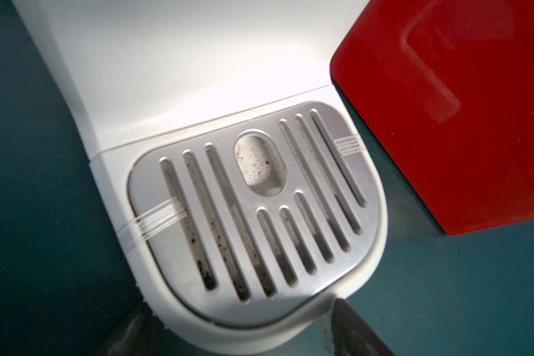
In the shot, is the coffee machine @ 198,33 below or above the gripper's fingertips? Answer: Above.
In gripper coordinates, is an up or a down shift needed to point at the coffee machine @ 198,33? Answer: Up.
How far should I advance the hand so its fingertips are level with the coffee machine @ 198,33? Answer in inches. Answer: 0.9in.
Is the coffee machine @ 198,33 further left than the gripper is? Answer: Yes.
